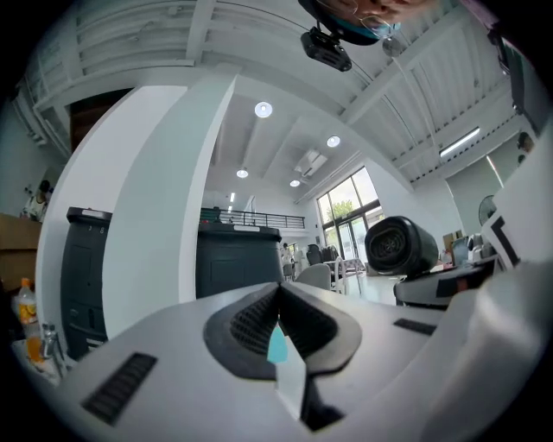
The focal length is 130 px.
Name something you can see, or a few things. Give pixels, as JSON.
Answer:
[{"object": "hair dryer", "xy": [401, 246]}]

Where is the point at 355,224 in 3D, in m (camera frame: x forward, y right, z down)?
(4.984, 3.315, 0.189)

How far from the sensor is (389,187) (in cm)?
356.5

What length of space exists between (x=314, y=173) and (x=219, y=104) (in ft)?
20.713

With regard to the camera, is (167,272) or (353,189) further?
(353,189)

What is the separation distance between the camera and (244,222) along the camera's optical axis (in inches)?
238.07

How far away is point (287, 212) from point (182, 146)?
21.976 feet

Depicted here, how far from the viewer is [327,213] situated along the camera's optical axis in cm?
623.1

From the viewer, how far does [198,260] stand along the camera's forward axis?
0.497 m

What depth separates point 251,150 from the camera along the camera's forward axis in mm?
5008

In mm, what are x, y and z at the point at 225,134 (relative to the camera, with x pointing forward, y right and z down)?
(4284, -1939, -3278)

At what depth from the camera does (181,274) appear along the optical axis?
23.8 centimetres

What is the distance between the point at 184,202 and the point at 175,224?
6.0 cm

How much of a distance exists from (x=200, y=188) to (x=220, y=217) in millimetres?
5695

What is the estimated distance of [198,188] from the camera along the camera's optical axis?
405 mm

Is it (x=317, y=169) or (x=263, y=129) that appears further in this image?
(x=317, y=169)

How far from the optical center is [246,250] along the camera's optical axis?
61.0 centimetres

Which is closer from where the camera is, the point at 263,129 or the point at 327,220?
the point at 263,129
